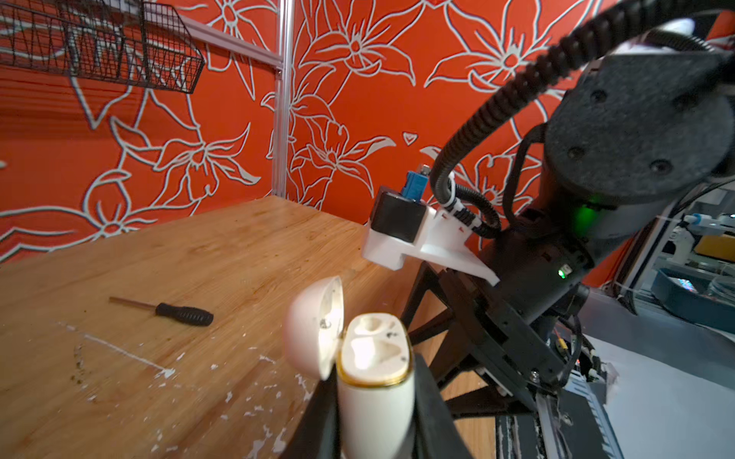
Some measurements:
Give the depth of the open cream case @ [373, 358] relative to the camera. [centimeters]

6.8

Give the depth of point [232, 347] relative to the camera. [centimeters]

32.4

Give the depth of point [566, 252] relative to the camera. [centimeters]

16.3

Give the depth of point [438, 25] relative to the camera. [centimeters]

63.7

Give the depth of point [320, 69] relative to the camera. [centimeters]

78.2

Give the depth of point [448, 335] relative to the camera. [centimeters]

16.4

